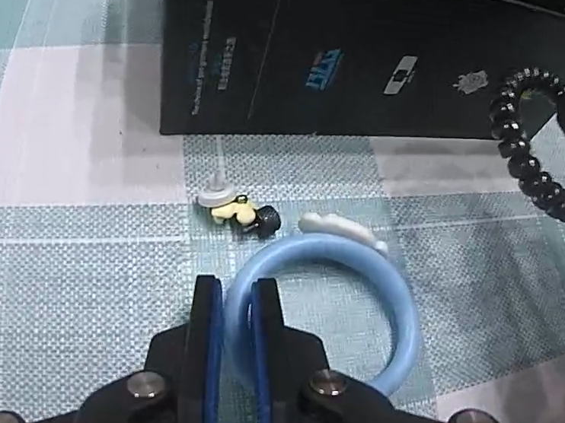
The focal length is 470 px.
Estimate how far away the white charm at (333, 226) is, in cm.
16.0
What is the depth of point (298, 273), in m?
0.143
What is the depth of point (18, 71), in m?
0.171
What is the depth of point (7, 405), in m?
0.108
